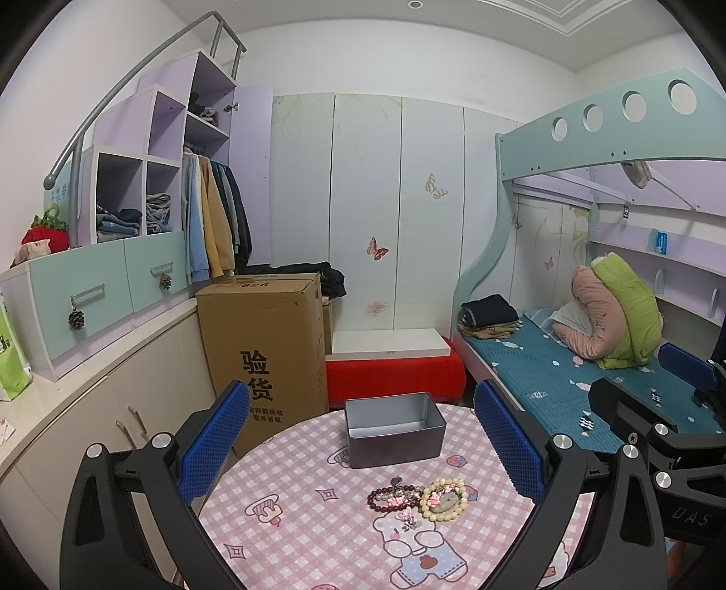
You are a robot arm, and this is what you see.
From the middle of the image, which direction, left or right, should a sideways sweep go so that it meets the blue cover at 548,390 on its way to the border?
Right
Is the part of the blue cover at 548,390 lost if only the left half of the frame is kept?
Yes
